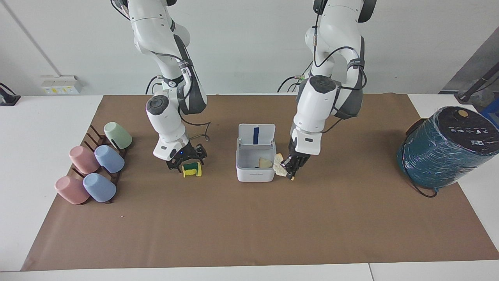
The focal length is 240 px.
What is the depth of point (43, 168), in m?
0.969
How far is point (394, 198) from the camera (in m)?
0.928
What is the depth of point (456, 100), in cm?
125.7
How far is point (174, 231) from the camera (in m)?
0.841
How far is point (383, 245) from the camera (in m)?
0.826
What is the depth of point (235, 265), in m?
0.782
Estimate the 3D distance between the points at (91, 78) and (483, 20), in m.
2.867
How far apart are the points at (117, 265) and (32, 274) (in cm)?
26.0
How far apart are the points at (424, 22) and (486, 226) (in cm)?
138.9
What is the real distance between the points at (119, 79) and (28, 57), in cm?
57.4
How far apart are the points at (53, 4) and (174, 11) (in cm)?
70.5
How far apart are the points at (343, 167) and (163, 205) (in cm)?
73.4
